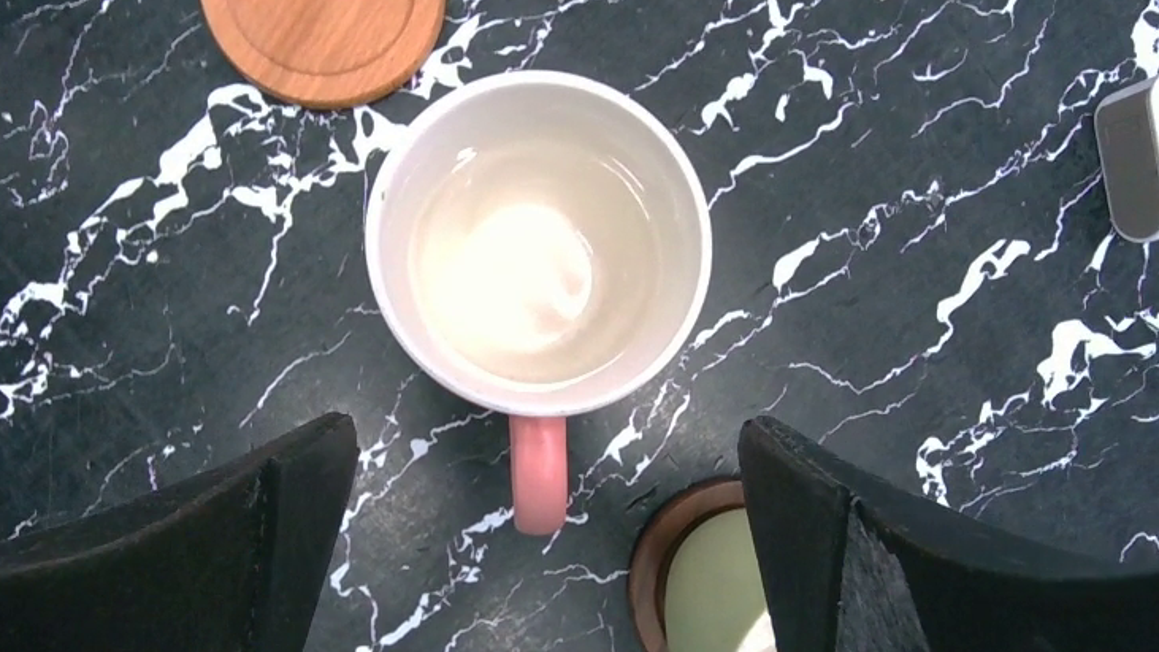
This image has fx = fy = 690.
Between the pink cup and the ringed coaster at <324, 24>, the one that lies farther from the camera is the ringed coaster.
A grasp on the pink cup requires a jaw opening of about 0.079 m.
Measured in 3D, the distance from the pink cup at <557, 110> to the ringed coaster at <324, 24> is 0.142 m.
